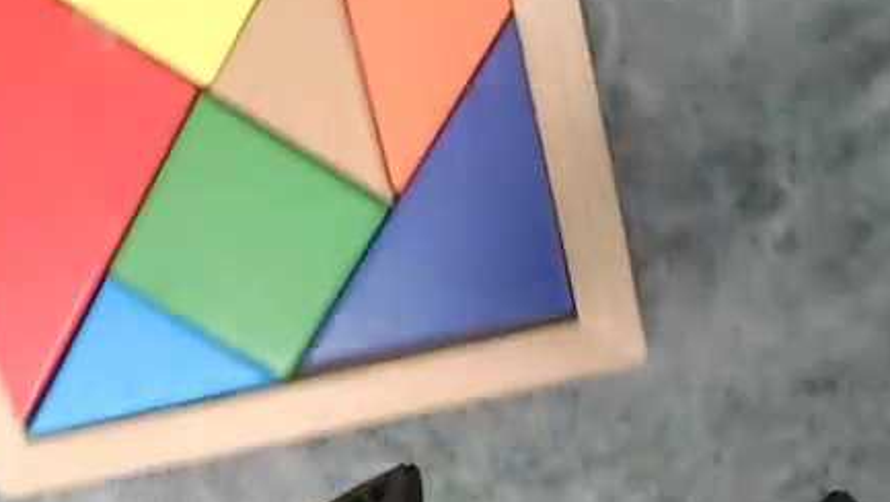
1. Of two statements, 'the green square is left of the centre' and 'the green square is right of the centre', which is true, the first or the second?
the first
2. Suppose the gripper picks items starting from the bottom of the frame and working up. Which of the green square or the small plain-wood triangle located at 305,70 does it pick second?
the small plain-wood triangle
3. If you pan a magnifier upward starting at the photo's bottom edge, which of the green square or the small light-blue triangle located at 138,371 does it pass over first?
the small light-blue triangle
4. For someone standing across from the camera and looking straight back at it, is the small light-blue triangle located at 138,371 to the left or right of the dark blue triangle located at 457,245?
right
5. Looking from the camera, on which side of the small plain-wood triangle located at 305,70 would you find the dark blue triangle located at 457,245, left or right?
right
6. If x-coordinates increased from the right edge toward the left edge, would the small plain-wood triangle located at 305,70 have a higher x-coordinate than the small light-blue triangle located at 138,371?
no
